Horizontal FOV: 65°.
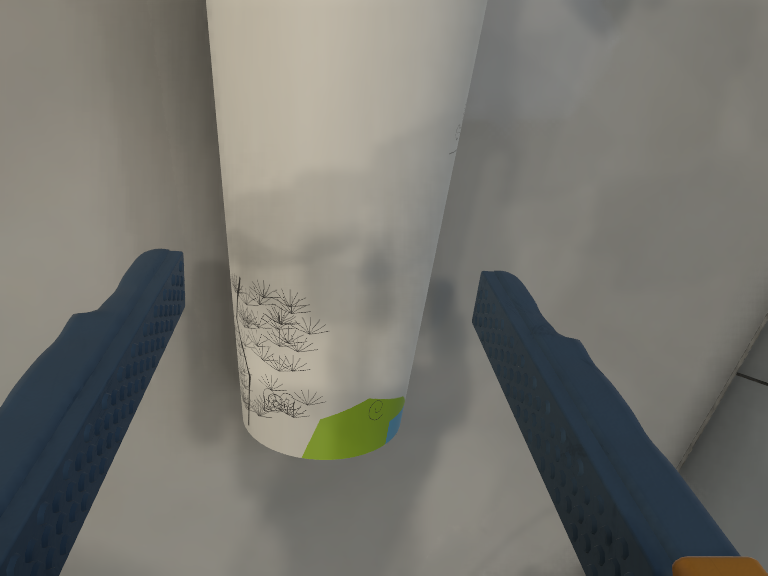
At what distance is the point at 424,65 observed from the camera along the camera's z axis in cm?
15.5

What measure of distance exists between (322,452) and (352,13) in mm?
132

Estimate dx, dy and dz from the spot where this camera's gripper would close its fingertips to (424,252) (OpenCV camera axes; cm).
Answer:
(2.6, -1.1, 1.8)

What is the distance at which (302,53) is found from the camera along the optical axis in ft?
0.486

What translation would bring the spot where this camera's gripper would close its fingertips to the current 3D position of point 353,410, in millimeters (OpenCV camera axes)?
(4, 40, 25)

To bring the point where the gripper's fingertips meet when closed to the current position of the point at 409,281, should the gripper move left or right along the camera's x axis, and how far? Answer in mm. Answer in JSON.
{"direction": "right", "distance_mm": 22}

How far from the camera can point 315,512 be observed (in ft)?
0.889

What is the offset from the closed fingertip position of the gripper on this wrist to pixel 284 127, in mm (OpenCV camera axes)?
(-12, -42, -11)

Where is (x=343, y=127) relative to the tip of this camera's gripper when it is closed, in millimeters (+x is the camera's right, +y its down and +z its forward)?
(3, -41, -13)

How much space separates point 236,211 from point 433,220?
5.9cm

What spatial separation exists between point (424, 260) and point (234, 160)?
2.53 inches

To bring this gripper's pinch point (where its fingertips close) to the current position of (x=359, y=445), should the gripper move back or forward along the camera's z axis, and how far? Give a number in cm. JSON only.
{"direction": "forward", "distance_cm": 3.3}

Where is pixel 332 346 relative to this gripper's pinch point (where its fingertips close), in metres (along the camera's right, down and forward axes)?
(-0.002, 0.018, 0.013)

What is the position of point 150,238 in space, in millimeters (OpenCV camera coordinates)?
(-81, -17, 208)

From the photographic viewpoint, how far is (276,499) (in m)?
0.259

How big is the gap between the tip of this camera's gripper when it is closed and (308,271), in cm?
1.0

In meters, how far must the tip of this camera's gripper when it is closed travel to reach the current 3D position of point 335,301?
0.008

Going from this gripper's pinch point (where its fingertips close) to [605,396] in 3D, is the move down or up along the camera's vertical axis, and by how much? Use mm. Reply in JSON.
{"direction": "down", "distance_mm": 21}

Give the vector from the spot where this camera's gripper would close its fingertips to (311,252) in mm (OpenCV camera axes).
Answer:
(-7, -10, 1)

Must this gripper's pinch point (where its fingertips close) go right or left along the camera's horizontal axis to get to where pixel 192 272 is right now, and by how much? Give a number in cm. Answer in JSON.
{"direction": "left", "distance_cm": 5.6}
